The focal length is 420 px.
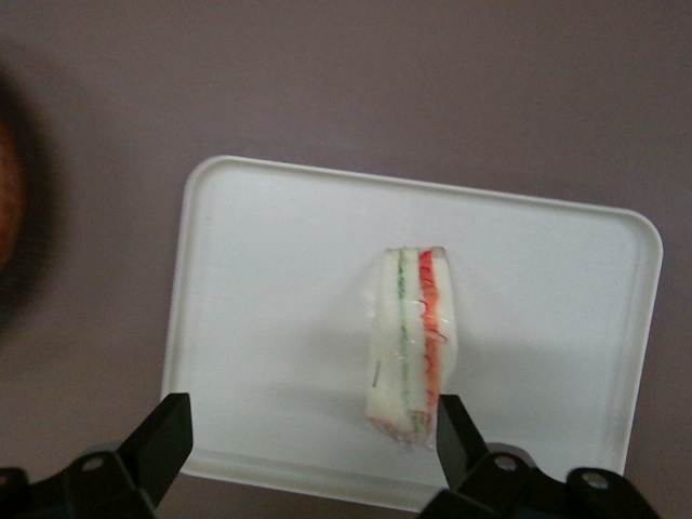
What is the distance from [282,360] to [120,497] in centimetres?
26.4

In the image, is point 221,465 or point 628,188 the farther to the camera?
point 221,465

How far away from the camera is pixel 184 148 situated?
13.65 inches

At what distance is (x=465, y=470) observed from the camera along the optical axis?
0.113 m

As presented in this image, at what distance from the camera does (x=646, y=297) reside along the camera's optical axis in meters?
0.333

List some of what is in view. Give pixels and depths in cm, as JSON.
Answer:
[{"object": "tray", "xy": [260, 269], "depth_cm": 34.6}, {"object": "sandwich", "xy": [411, 343], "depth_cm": 29.8}]

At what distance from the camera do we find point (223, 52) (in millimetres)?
342

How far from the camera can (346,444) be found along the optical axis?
0.349m

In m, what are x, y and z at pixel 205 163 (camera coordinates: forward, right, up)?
(0.341, -0.116, 0.083)

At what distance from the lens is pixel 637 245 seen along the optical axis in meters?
0.333

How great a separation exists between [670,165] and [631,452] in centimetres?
23.3

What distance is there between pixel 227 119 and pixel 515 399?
32.9 centimetres

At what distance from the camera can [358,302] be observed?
344mm

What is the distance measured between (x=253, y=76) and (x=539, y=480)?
13.42 inches

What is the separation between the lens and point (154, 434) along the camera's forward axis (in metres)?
0.120

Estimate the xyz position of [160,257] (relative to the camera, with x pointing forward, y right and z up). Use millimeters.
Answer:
(351, -158, 6)
